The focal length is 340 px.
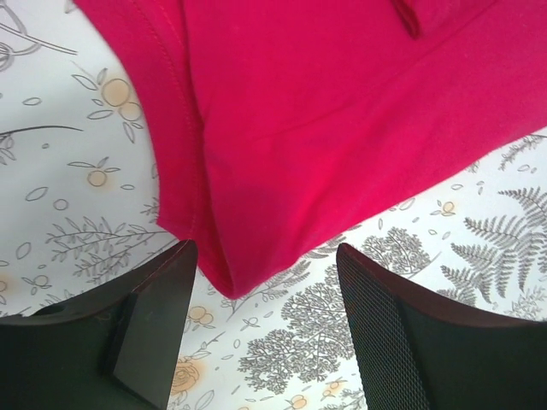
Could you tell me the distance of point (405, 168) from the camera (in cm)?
19.3

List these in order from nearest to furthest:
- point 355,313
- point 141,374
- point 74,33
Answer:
point 141,374 < point 355,313 < point 74,33

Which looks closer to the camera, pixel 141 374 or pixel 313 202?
pixel 141 374

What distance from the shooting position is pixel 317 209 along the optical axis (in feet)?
0.607

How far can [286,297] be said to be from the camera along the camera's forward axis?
0.707 feet

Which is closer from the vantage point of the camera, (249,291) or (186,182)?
(186,182)

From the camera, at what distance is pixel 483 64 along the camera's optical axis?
0.594 feet

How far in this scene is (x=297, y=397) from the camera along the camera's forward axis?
0.253 meters

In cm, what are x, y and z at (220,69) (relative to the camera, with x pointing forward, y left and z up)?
(15.5, 2.2, 6.4)

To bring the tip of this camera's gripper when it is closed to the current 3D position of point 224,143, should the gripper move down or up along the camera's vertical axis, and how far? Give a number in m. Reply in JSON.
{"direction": "up", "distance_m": 0.051}

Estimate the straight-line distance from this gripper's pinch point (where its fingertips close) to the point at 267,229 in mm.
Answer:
33

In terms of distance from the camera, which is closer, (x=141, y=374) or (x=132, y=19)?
(x=141, y=374)

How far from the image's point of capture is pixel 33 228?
0.165 metres

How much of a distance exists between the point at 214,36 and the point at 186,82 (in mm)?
24

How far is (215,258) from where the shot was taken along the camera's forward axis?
188 millimetres

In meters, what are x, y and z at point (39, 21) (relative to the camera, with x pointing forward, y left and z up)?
(0.136, 0.093, 0.076)

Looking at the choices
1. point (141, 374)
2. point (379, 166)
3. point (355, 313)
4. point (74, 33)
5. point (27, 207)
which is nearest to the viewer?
point (141, 374)

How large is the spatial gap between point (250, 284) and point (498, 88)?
179 mm

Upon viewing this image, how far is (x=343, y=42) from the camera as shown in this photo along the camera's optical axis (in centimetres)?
16.2

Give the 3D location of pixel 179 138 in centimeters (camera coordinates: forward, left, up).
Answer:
(16.3, 4.2, 3.4)

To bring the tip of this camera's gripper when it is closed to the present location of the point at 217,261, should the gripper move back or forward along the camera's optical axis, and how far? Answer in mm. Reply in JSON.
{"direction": "forward", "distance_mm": 40}

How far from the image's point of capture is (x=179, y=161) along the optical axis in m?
0.167

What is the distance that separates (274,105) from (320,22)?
0.142 feet

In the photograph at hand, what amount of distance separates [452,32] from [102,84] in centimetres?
17.5

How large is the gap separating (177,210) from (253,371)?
0.131 m

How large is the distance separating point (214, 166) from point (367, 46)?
0.314 ft

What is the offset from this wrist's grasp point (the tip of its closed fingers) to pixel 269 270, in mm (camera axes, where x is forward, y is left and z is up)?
(37, -3, -17)
